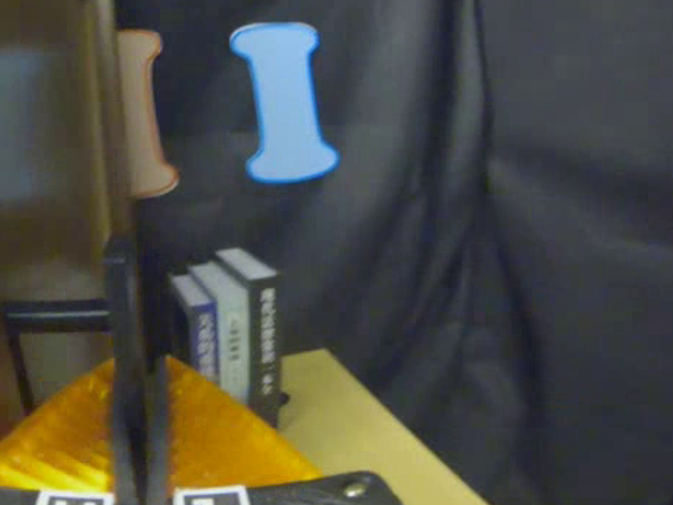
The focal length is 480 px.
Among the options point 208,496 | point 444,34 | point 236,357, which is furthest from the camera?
point 444,34

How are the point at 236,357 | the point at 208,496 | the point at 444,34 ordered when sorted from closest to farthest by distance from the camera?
the point at 208,496 → the point at 236,357 → the point at 444,34

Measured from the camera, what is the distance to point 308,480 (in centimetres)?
8.1

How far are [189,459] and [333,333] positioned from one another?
83.3cm

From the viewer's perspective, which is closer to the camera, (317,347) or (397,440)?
(397,440)

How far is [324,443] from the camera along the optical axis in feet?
2.011

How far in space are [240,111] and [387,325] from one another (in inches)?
21.94

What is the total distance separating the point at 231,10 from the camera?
67.6 centimetres

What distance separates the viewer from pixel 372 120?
0.823m

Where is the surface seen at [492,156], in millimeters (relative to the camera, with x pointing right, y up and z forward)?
(337, 199, 927)

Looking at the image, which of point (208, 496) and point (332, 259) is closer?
point (208, 496)

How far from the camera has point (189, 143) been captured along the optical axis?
70.6 centimetres

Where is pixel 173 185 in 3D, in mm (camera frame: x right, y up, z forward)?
(-261, 121, 710)

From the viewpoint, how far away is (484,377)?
1.037m

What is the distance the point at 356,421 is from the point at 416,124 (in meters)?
0.577

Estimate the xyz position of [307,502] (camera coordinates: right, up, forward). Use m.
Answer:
(0.000, -0.051, 0.075)

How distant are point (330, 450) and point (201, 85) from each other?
2.160ft

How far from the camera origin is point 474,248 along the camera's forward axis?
0.994 metres

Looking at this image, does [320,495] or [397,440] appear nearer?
[320,495]

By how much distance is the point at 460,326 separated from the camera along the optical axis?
3.466 feet

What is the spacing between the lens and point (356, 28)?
0.778 m

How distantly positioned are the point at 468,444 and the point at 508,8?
3.512 feet

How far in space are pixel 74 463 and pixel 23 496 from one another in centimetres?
1.9
